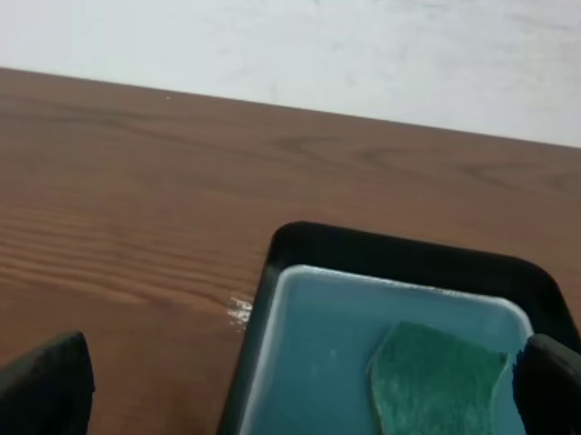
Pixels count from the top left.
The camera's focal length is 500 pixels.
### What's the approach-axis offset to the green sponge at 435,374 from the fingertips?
Roughly 12.0cm.

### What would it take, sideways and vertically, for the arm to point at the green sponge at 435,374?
Right: 6.9cm; down: 13.2cm.

